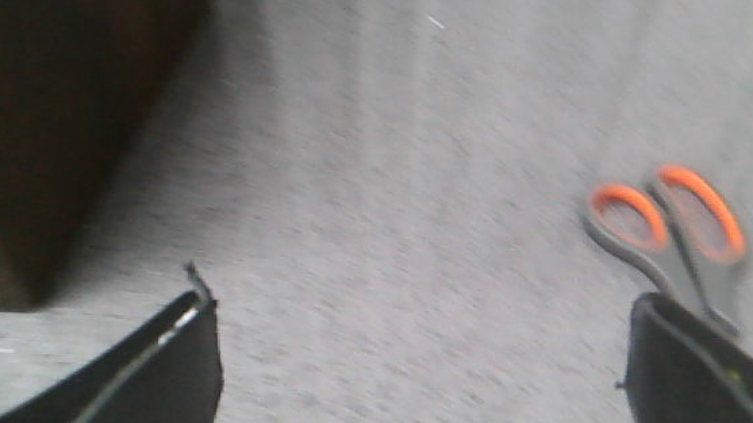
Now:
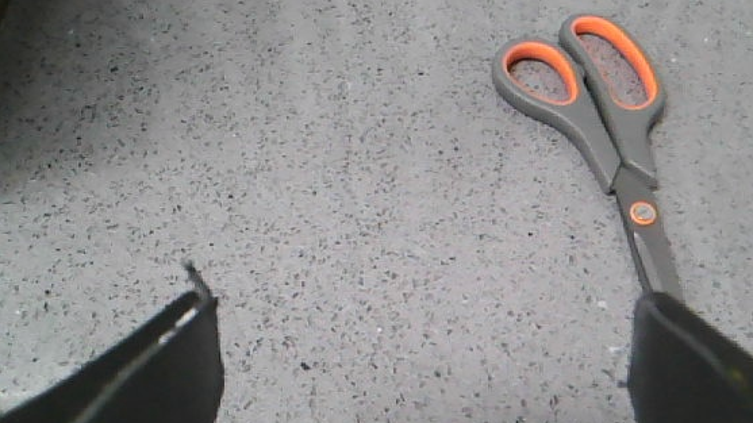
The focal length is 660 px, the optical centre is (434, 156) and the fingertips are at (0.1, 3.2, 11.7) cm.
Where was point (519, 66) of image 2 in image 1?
[607, 208]
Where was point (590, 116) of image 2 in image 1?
[674, 262]
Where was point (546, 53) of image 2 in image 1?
[634, 197]
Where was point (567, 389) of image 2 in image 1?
out of view
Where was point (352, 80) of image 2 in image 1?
[450, 206]
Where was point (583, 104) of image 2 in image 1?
[668, 249]
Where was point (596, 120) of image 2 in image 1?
[681, 266]
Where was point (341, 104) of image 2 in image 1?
[438, 228]
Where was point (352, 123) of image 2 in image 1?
[447, 246]
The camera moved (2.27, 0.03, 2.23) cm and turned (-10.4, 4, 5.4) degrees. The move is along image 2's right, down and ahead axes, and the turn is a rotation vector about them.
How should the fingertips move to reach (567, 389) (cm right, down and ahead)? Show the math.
In image 1: out of view, so can't triangulate
Depth ≈ 24.3 cm
Right of the camera = (x - centre x) * depth / focal length = (567 - 434) * 24.3 / 660 = 4.9 cm
Down from the camera = (y - centre y) * depth / focal length = (389 - 156) * 24.3 / 660 = 8.6 cm
From the fingertips = (right, down, depth) - fingertips = (4.9, 8.6, 24.3) - (0.1, 3.2, 11.7) = (4.8, 5.4, 12.6) cm
If I closed now, would that point be between the fingertips? no
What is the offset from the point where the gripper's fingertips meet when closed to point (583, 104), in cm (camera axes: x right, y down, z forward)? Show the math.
In image 1: (668, 249)
Lens distortion: small
With the camera's turn undone = (668, 249) rotated by (10.4, -4, -5.4) degrees = (618, 108)
Shift in x = 618 - 583 = 35 px
Pixels from centre = 618 - 434 = 184 px
Depth = (focal length * move right - pixels from centre * move ahead) / shift = (660 * 2.27 - 184 * 2.23) / 35 = (1498.2 - 410.32) / 35 = 1087.88 / 35 = 31.1 cm
Right of the camera = (x - centre x) * depth / focal length = (583 - 434) * 31.1 / 660 = 7.0 cm
Down from the camera = (y - centre y) * depth / focal length = (104 - 156) * 31.1 / 660 = -2.5 cm
From the fingertips = (right, down, depth) - fingertips = (7.0, -2.5, 31.1) - (0.1, 3.2, 11.7) = (6.9, -5.7, 19.4) cm
If I closed now, would that point be between the fingertips? no
